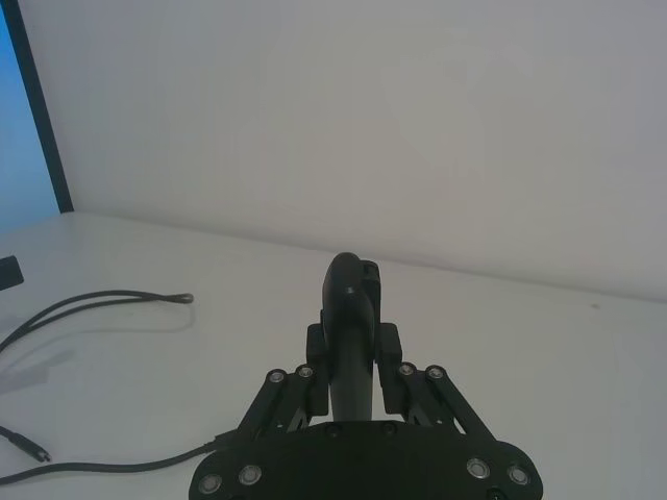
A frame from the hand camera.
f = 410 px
closer to camera (the spot at pixel [434, 338] vs the spot at pixel [502, 184]) ... the spot at pixel [434, 338]
the spot at pixel [427, 234] behind the spot at pixel [350, 26] (depth) ... 11.7 centimetres
depth of the spot at pixel [644, 101] ... 49.7 centimetres
the spot at pixel [475, 158] depth from viewpoint ... 58.6 centimetres
distance camera to the spot at pixel [500, 29] ... 50.2 centimetres
3D dist the spot at pixel [475, 158] to the spot at pixel [434, 338] ... 26.4 centimetres
Distance (the spot at pixel [644, 101], the spot at pixel [502, 184]) ... 18.8 centimetres
